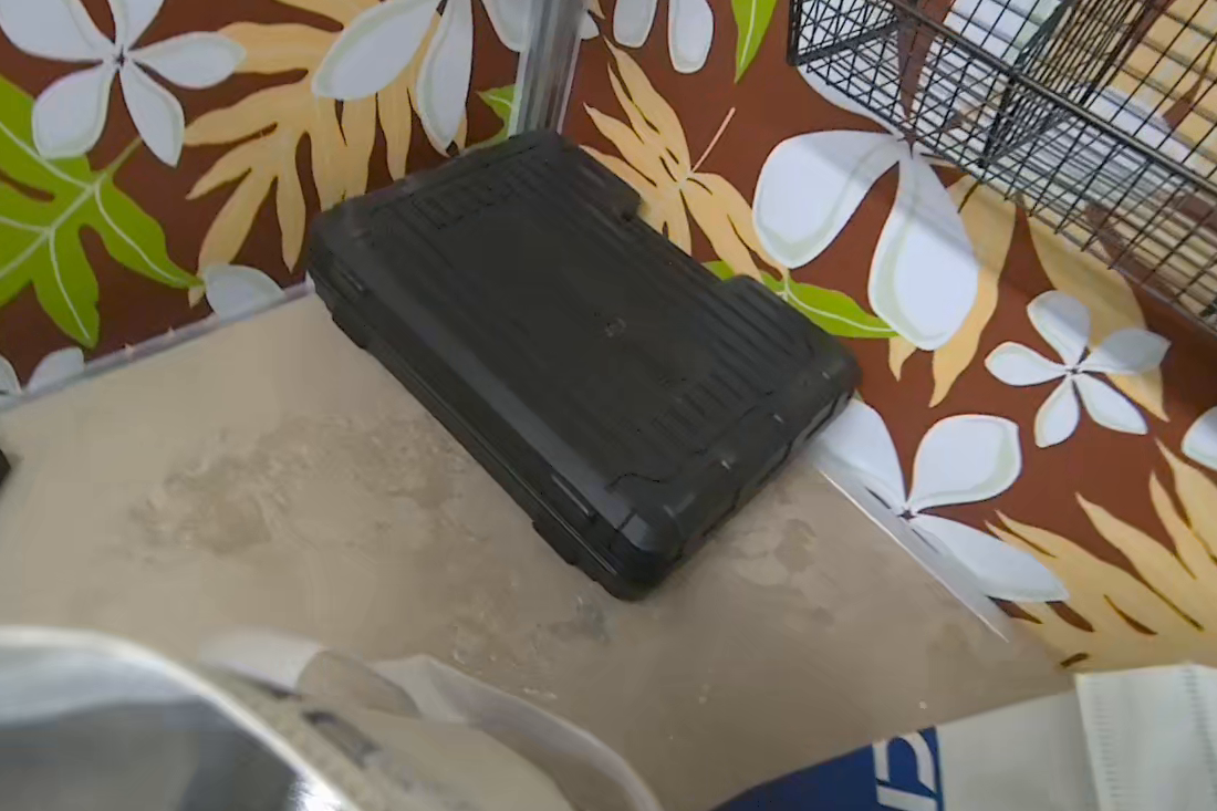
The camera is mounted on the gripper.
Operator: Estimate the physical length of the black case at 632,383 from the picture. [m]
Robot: 0.355 metres
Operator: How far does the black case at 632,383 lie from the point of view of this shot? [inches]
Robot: 20.3 inches
